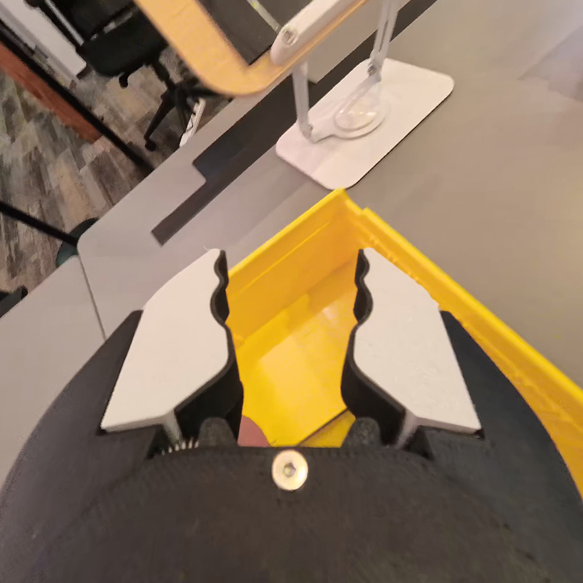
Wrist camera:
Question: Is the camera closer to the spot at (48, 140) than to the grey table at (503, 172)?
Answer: No.

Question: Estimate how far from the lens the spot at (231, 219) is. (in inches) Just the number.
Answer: 16.7

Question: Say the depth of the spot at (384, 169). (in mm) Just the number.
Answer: 359

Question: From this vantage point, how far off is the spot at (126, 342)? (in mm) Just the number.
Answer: 79

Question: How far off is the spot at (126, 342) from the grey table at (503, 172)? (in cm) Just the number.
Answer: 38.6

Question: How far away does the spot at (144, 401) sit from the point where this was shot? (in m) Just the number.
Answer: 0.066

